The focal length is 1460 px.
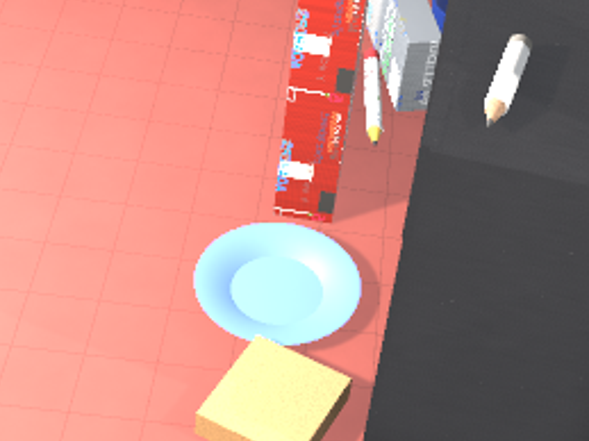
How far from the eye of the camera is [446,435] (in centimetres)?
112.2

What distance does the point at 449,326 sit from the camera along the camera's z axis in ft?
3.412

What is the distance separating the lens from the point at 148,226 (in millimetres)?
1314

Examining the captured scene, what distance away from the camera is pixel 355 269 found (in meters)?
1.277

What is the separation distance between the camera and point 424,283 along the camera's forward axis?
3.333 ft

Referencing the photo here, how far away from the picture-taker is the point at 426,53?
55.38 inches

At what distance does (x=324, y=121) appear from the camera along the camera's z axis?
1252mm
